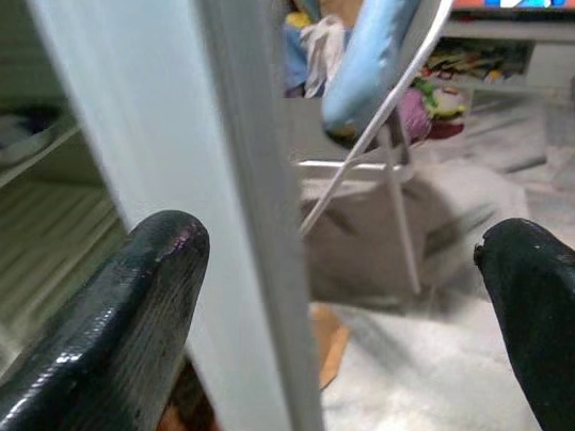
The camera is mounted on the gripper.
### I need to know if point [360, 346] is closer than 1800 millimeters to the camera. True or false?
True.

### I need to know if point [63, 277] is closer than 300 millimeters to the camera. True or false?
False.

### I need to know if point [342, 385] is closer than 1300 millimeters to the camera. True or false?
True.

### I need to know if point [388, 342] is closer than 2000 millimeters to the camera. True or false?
True.

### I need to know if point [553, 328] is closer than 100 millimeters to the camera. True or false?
True.

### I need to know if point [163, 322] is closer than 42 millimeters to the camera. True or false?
False.

